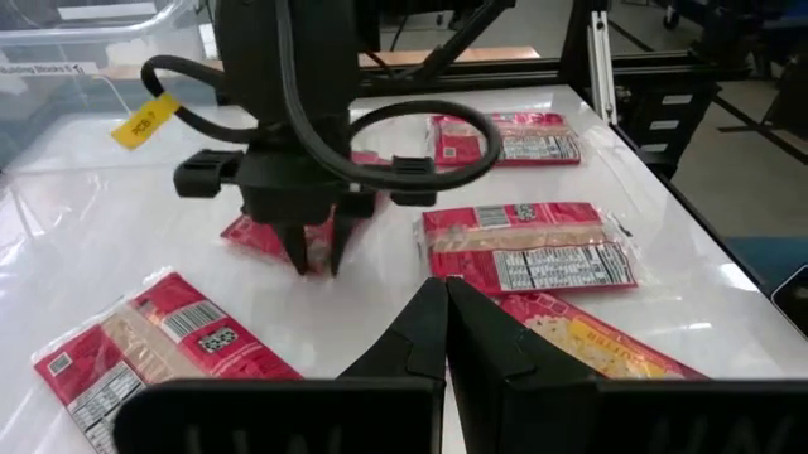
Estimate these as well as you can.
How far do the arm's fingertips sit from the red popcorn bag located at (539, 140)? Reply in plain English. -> Distance from the claw tips to the red popcorn bag located at (539, 140) is estimated at 0.398 m.
